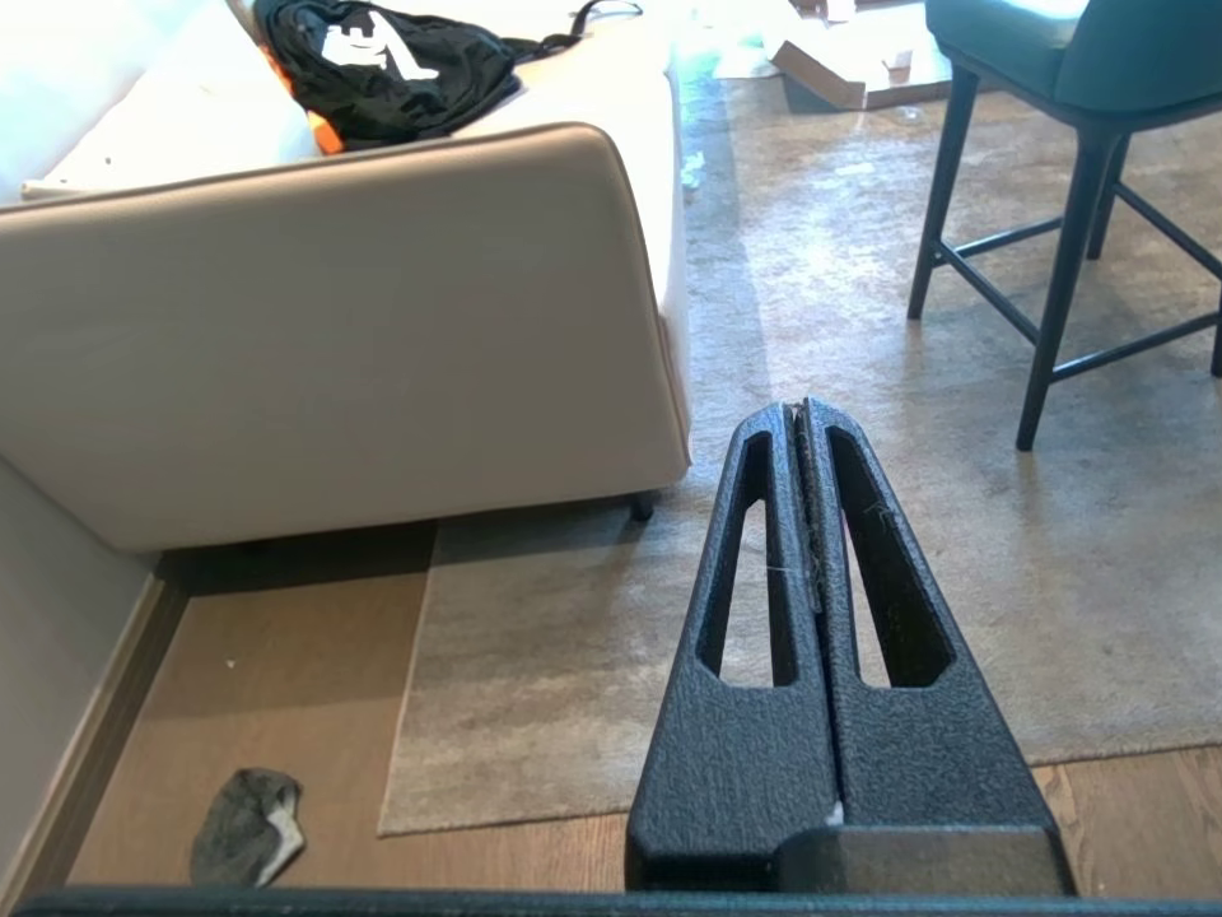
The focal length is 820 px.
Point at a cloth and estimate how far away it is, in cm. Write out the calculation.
Pixel: (245, 824)
Opposite edges: (202, 825), (303, 830)
Size in pixels = √((303 - 202)² + (830 - 825)²) = 101 px
Real size ≈ 12.9 cm
Depth = focal length × real size / size in pixels = 820 × 12.9 / 101 = 104.7 cm
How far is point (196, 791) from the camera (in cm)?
109.5
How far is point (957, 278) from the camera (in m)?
1.60
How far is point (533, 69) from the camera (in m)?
1.49
